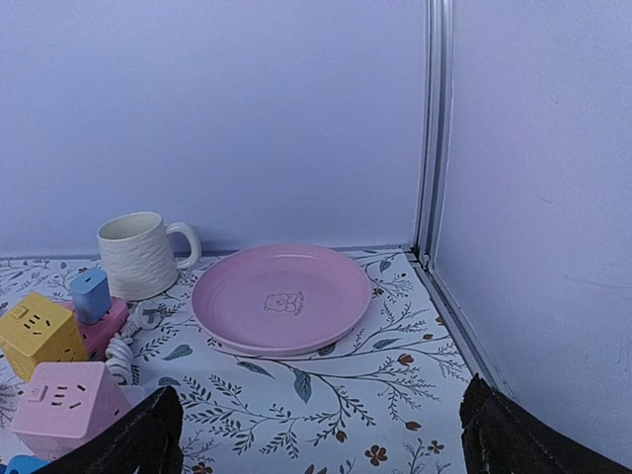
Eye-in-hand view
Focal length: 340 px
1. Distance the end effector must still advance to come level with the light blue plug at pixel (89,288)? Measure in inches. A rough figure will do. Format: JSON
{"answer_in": 6}
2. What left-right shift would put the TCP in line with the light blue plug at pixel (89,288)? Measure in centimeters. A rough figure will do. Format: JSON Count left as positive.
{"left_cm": 22}
